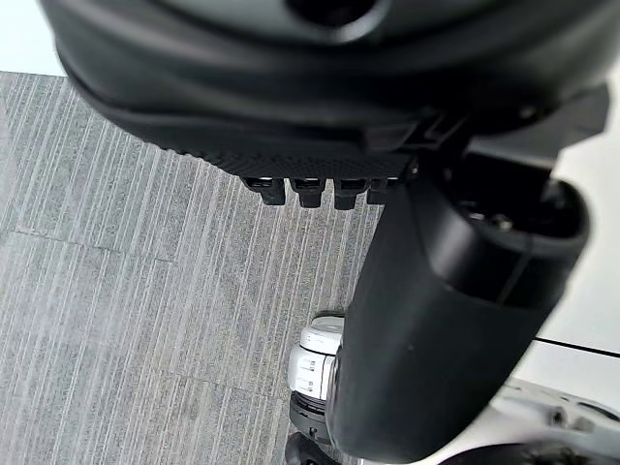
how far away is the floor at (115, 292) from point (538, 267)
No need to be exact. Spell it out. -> Seventy-nine centimetres.
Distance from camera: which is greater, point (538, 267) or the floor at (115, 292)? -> The floor at (115, 292).
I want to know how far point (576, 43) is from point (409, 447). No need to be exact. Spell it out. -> Nine centimetres.
